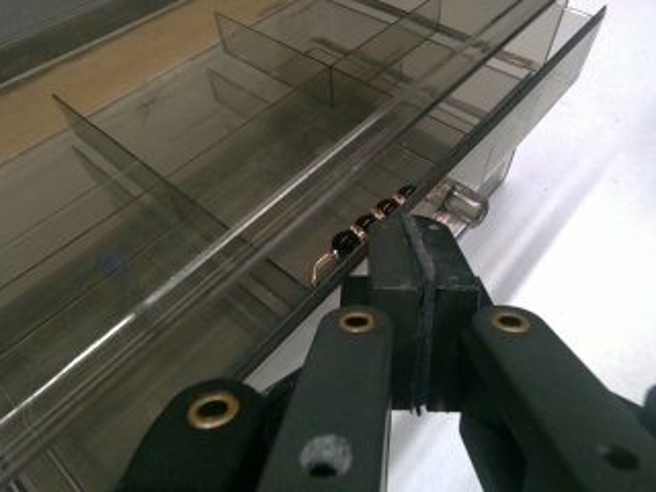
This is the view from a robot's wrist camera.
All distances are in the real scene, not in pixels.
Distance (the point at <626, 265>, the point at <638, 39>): 21 centimetres
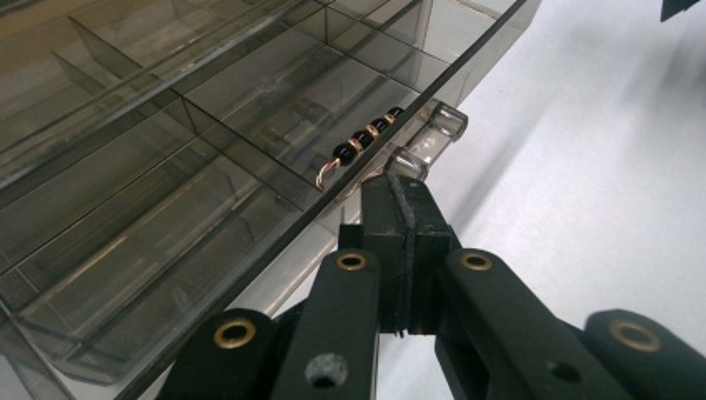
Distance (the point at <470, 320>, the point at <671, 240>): 20 centimetres
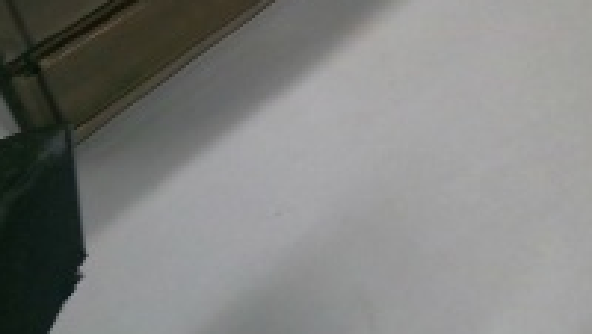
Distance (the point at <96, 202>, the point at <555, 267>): 12 centimetres
